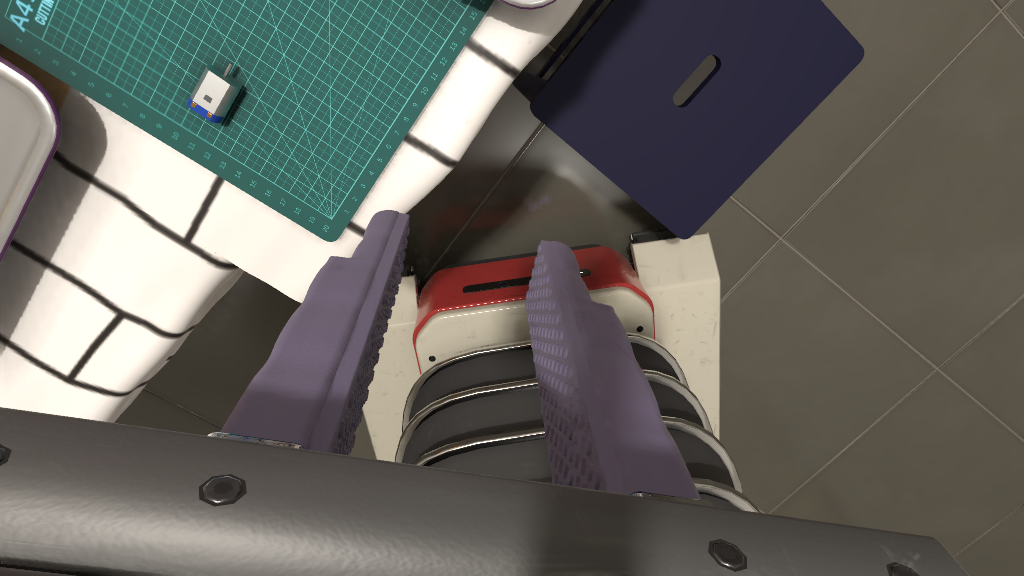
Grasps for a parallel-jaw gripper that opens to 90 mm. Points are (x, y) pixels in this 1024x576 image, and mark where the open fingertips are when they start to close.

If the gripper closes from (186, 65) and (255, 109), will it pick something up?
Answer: Yes

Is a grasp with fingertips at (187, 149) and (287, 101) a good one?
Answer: No

